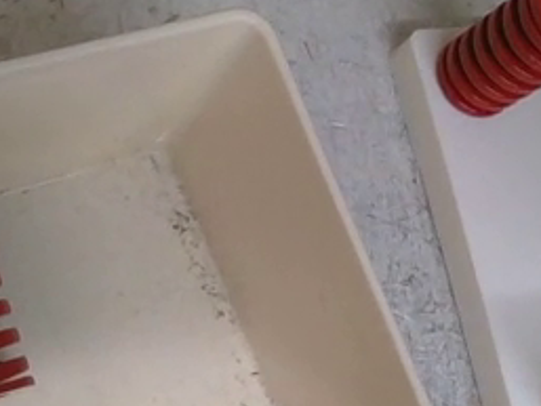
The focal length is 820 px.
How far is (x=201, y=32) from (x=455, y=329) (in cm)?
14.4

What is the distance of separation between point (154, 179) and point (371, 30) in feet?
0.333

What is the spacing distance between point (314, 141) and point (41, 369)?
98mm

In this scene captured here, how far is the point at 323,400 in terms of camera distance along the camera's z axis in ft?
0.718

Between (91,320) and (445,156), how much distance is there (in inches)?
5.02

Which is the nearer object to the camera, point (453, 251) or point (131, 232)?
point (131, 232)

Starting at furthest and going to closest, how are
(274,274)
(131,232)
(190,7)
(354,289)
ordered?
(190,7), (131,232), (274,274), (354,289)

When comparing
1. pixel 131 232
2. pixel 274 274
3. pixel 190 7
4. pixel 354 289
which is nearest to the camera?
pixel 354 289

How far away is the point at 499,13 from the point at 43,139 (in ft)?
0.463

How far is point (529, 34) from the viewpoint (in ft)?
0.797

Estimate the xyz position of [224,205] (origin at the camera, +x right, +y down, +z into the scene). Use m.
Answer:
(-0.013, 0.001, 0.234)

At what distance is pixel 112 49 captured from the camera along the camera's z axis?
0.180 m

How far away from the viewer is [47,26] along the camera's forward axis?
0.254 m

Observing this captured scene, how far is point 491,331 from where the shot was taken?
0.267 meters

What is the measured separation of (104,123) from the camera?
216 millimetres

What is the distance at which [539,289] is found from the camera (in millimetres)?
276

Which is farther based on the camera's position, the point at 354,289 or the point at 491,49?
the point at 491,49

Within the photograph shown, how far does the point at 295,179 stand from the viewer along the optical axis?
20.1 centimetres

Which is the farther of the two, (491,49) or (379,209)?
(379,209)

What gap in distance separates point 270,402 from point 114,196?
7.7 cm

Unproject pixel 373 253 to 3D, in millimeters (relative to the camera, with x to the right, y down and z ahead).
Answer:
(35, 17, 274)

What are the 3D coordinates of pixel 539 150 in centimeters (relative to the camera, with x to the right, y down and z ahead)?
(9.7, -1.9, 29.2)

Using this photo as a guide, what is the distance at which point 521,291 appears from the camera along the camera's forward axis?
273mm
